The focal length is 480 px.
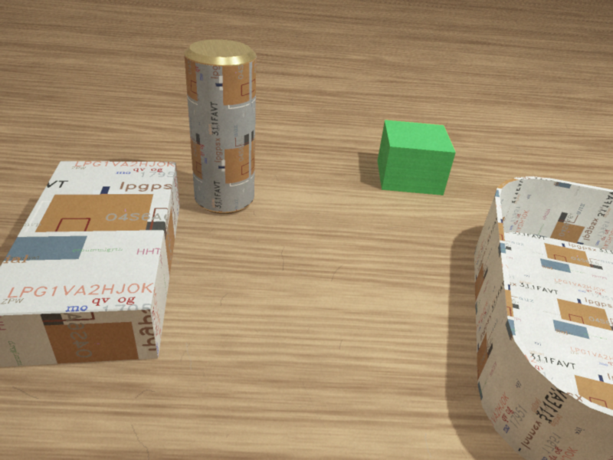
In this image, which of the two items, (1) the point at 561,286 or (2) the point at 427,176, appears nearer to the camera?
(1) the point at 561,286

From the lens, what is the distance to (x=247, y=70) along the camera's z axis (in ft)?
1.157

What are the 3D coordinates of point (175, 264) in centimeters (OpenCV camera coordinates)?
(-9.8, 2.6, 36.1)

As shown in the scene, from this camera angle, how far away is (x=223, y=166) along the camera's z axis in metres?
0.387

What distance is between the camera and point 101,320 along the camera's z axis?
10.48 inches

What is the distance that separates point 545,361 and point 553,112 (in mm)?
492

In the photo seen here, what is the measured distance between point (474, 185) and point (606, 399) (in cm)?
25.2

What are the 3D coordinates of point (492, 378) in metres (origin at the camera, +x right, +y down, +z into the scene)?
(0.105, 0.083, 0.271)

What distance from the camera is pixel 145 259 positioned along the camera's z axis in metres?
0.298

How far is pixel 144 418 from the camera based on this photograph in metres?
0.259

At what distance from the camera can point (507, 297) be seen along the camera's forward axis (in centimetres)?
27.4

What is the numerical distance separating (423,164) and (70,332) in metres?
0.327

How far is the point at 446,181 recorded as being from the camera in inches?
18.24

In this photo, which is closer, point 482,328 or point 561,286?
point 482,328

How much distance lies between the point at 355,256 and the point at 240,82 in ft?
0.522

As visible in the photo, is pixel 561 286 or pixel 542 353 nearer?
pixel 542 353

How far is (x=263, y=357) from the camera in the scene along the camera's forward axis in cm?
29.8

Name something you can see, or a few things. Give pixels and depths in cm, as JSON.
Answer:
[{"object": "can", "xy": [221, 123], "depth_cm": 36.5}, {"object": "block", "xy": [414, 157], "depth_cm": 45.0}, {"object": "box", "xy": [91, 266], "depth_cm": 28.9}]
